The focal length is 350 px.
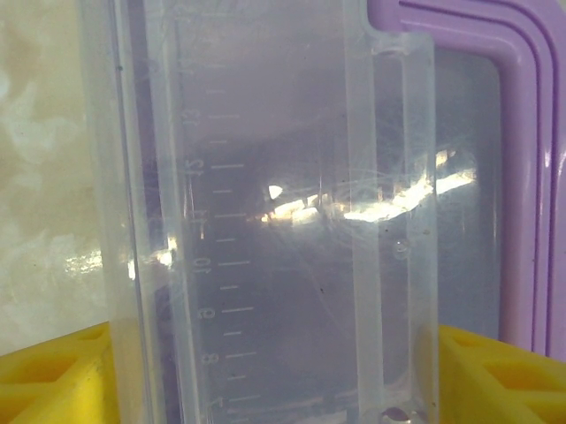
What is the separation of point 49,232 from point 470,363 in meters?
0.199

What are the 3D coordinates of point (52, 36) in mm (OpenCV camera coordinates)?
(-116, -92, 177)

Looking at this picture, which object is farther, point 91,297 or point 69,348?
point 91,297

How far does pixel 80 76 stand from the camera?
18.0 cm

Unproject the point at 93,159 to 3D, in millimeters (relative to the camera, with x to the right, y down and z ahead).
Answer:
(-96, -29, 181)

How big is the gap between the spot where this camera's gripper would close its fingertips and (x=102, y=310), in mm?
140

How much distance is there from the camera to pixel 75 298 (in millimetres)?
189

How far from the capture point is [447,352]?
0.260 feet

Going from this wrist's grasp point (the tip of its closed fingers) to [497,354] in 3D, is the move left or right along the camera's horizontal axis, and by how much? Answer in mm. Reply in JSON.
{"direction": "right", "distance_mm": 46}

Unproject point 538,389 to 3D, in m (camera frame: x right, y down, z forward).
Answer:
(0.051, 0.034, 0.067)

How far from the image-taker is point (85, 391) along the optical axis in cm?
6.9

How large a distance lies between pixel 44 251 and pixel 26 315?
0.037 m

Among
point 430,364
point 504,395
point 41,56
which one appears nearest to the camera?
point 504,395

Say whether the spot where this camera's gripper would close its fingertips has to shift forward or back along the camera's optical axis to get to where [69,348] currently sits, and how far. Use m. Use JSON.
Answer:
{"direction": "back", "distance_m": 0.019}

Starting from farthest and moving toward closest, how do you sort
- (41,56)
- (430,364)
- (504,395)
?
(41,56)
(430,364)
(504,395)

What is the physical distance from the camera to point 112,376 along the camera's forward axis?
8.1 centimetres

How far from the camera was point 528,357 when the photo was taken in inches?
2.86

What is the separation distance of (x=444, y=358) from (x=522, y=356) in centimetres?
1.6

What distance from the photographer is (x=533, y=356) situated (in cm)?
7.3

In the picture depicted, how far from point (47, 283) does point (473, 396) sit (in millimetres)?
202

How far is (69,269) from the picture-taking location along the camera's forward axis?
0.187 metres

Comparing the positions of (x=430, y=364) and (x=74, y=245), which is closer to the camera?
(x=430, y=364)

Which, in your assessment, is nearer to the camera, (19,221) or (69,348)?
(69,348)

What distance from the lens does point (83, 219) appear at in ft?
0.611

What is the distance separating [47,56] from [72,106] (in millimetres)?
27

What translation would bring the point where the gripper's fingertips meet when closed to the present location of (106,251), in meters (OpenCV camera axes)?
(-0.091, -0.015, 0.089)
